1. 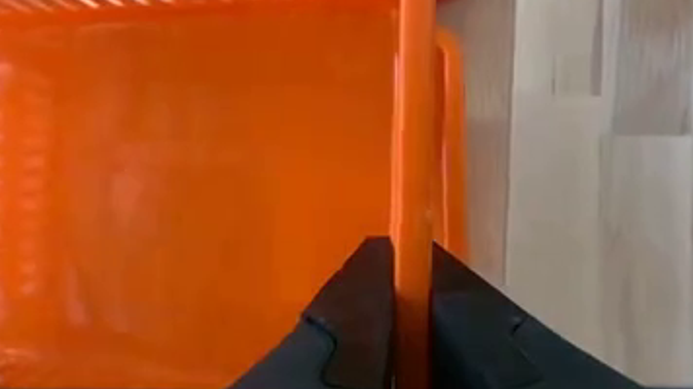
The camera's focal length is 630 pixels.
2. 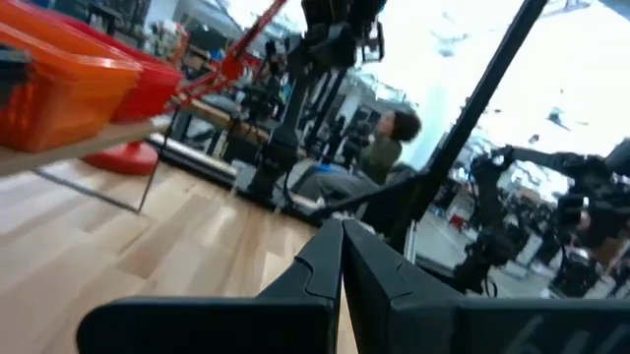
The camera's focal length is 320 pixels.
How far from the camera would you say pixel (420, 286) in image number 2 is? 6.2 cm
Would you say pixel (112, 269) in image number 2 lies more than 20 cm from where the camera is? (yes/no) yes
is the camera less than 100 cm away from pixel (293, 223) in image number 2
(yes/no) yes
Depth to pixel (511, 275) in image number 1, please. 34.7 cm
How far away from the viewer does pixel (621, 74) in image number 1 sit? 33.7 cm
